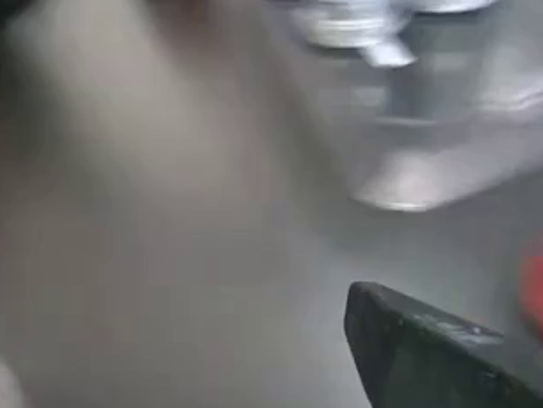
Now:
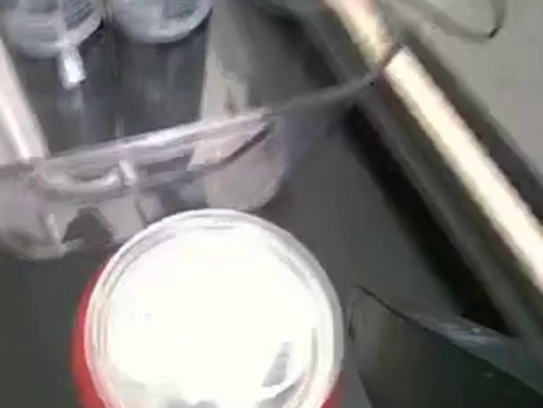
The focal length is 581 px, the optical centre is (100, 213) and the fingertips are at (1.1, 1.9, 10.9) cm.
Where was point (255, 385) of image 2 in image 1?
out of view
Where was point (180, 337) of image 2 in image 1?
out of view
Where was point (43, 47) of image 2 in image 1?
[356, 39]
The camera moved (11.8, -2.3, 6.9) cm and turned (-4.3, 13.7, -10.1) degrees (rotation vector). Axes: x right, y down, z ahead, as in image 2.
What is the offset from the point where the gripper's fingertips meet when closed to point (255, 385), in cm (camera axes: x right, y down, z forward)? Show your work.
Match in image 1: out of view, so can't triangulate
Depth by eye ≈ 11.7 cm
Right of the camera = (x − centre x) × depth / focal length = (255 − 100) × 11.7 / 581 = 3.1 cm
Down from the camera = (y − centre y) × depth / focal length = (385 − 213) × 11.7 / 581 = 3.5 cm
Offset = (right, down, depth) − fingertips = (3.1, 3.5, 11.7) − (1.1, 1.9, 10.9) = (2.0, 1.6, 0.8) cm
If I closed now, would that point be between the fingertips? no
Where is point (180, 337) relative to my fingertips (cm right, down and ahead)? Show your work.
Match in image 1: out of view, so can't triangulate
Depth by eye ≈ 12.3 cm
Right of the camera = (x − centre x) × depth / focal length = (180 − 100) × 12.3 / 581 = 1.7 cm
Down from the camera = (y − centre y) × depth / focal length = (337 − 213) × 12.3 / 581 = 2.6 cm
Offset = (right, down, depth) − fingertips = (1.7, 2.6, 12.3) − (1.1, 1.9, 10.9) = (0.6, 0.7, 1.4) cm
If I closed now, would that point be between the fingertips? maybe
